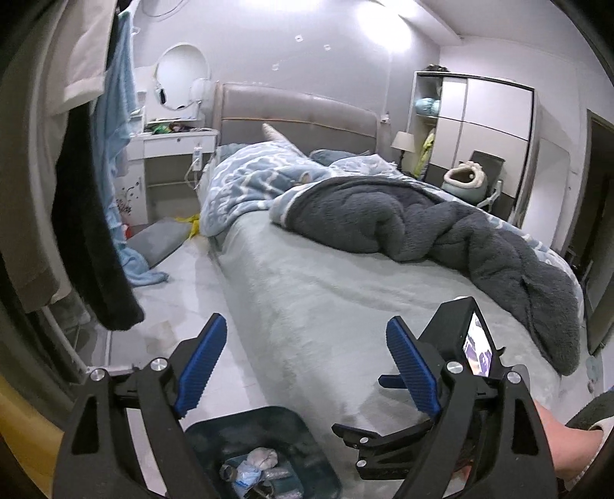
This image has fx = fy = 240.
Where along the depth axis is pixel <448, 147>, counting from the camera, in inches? Depth: 78.8 inches.
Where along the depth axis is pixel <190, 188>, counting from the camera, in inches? Depth: 63.2 inches.
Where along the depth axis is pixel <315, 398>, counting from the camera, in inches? Depth: 11.5 inches.
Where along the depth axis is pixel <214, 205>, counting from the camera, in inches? Depth: 31.6 inches.
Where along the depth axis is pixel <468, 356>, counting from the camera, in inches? Depth: 4.2 inches.
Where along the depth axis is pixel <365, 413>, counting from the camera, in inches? Depth: 9.1 inches.
